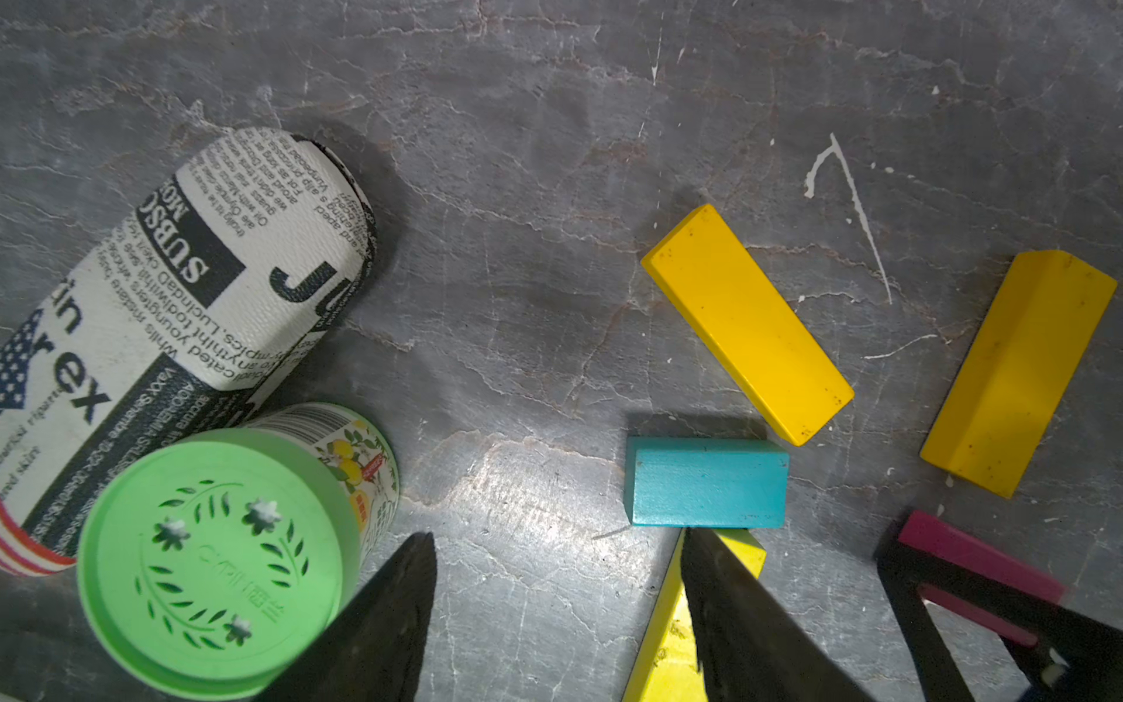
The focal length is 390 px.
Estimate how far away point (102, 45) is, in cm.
14.2
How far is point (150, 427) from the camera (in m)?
0.115
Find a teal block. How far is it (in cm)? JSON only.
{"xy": [715, 484], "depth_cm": 15.1}
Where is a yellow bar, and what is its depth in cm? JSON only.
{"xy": [996, 449], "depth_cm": 15.5}
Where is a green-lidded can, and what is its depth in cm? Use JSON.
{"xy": [231, 534], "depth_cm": 10.6}
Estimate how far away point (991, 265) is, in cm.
16.7
